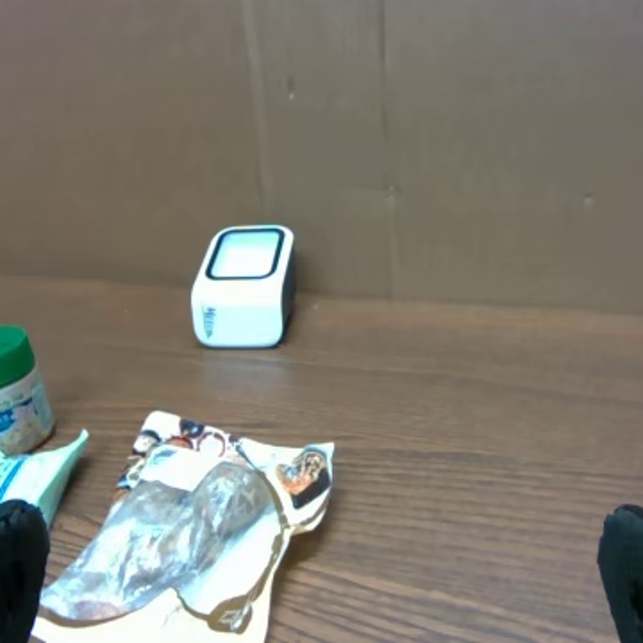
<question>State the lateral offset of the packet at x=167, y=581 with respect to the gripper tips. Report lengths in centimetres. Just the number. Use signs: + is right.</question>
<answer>-8.3</answer>
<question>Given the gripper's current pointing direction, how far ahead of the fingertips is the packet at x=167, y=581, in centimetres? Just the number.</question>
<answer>14.2</answer>
